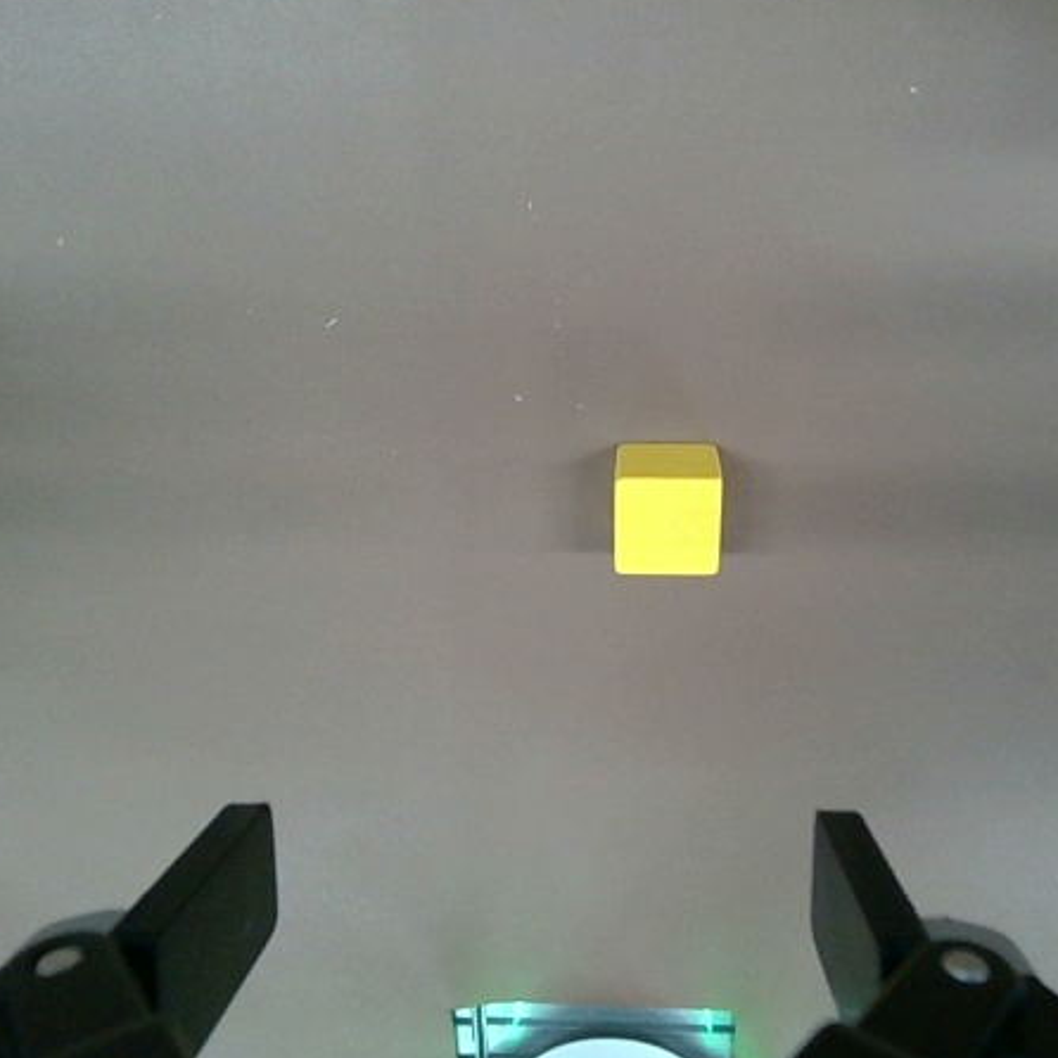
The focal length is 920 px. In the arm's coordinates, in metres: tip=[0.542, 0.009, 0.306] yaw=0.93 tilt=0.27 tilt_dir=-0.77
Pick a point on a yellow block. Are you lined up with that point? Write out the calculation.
Yellow block: at (667, 485)
Spot straight below the gripper: (604, 385)
Gap right in the picture ≈ 0.029 m
Gap up in the picture ≈ -0.034 m
Picture right, in the arm's axes = (cos(yaw), sin(yaw)) = (cos(0.93), sin(0.93)) = (0.598, 0.802)
Picture up, in the arm's axes = (-sin(yaw), cos(yaw)) = (-0.802, 0.598)
Move = gap right × picture right + gap up × picture up = 0.029 × (0.598, 0.802) + (-0.034) × (-0.802, 0.598) = (0.045, 0.003) m
New position = tip + move = (0.542, 0.009) + (0.045, 0.003) = (0.587, 0.012) m
Length of the move = √(0.045² + 0.003²) = 0.045 m
Lined up (within 0.02 m)? 0.045 ≥ 0.02, so no
